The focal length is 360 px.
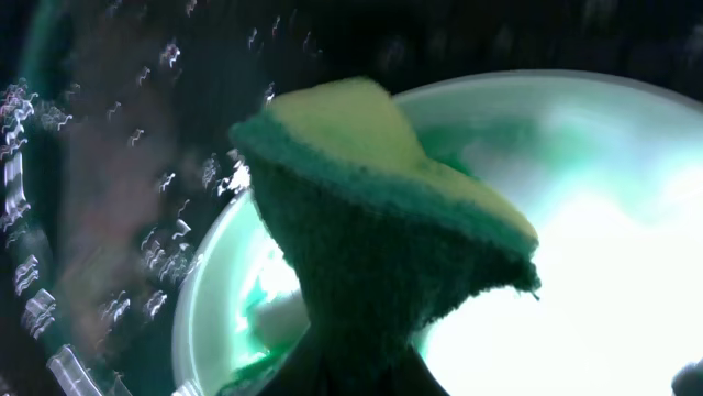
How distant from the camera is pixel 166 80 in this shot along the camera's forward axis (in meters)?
0.097

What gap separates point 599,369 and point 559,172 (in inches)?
3.16

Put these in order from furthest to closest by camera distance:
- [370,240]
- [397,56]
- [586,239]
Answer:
[586,239] → [397,56] → [370,240]

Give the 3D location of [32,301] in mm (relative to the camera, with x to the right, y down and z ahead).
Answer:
(-116, 37, 127)

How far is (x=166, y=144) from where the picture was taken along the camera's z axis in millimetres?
103

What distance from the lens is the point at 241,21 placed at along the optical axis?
0.091 metres

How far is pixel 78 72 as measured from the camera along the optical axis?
9.7 centimetres

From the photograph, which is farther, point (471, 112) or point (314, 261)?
point (471, 112)

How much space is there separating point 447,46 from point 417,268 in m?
0.060

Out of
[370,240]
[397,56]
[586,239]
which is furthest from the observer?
[586,239]

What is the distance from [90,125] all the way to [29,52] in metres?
0.023

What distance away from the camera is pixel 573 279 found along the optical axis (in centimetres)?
12.3

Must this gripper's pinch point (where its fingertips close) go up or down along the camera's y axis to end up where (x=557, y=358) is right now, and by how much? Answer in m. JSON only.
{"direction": "down", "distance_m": 0.026}

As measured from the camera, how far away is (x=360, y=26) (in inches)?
3.55

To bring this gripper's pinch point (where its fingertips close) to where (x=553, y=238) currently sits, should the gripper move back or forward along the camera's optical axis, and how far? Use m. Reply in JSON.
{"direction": "forward", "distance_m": 0.022}

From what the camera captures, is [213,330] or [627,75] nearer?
[627,75]

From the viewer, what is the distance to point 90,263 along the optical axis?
4.73 inches

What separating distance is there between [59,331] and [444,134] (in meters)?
0.155

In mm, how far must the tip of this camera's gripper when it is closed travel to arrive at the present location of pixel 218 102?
71

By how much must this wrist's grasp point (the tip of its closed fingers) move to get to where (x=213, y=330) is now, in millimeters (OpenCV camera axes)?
(-48, 12, 28)

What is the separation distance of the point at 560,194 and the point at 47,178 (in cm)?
16.1

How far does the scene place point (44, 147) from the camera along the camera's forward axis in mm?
105

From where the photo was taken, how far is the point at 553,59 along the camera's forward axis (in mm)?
95

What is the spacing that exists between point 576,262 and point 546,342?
34 mm

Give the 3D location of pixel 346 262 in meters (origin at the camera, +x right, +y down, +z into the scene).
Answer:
(-0.002, 0.013, 0.075)

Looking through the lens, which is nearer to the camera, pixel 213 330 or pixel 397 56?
pixel 397 56

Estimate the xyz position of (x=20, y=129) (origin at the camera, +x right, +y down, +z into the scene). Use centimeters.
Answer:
(-9.8, -2.0, 10.3)
